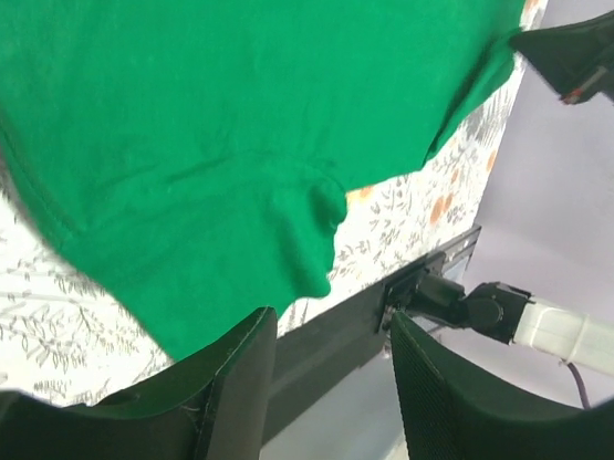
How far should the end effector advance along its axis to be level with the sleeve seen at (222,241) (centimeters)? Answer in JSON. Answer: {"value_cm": 8.5}
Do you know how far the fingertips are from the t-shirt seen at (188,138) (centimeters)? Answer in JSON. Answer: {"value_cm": 11.2}
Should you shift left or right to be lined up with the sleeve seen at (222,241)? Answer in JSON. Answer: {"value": "left"}
